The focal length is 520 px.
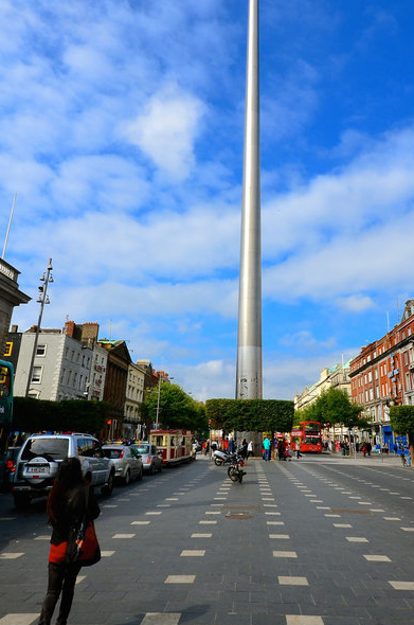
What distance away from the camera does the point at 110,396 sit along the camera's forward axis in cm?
8329

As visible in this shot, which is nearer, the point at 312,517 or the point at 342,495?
the point at 312,517

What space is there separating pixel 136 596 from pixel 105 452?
17.5 meters

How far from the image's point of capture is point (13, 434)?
37914mm

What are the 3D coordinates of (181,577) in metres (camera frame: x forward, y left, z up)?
(8.67, 0.36, -4.05)

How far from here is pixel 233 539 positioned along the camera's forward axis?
38.3ft

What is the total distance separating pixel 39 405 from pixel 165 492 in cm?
2413

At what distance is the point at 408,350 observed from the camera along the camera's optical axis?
2873 inches

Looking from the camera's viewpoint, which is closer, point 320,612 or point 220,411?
point 320,612

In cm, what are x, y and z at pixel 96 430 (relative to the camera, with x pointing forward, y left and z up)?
(5119, 1014, -1074)

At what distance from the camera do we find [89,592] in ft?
26.2

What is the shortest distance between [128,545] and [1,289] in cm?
2813

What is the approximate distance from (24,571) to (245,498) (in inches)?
443

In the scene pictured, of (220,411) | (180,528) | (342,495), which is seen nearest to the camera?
(180,528)

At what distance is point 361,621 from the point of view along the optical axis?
6.64m

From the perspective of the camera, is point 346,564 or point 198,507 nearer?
point 346,564

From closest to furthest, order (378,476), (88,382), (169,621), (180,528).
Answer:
(169,621) < (180,528) < (378,476) < (88,382)

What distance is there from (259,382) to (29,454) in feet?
163

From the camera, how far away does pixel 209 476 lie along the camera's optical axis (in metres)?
31.4

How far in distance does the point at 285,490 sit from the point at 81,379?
51.5 m

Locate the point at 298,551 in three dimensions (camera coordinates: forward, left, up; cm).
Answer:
(1055, -180, -454)

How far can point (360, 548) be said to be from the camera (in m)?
10.8

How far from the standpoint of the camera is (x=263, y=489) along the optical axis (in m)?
22.9
